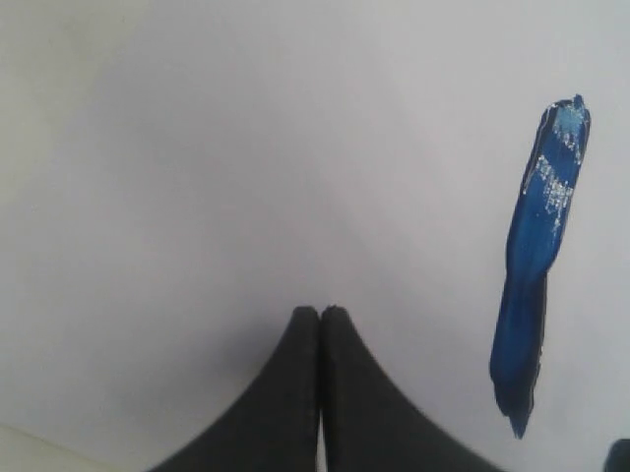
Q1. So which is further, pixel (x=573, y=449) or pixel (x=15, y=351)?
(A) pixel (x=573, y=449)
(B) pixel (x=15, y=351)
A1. (A)

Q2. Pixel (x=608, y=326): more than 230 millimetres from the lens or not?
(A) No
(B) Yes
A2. (A)

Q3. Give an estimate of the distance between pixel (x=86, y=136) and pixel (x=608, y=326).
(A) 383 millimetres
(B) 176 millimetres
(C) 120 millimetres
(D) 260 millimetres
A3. (B)

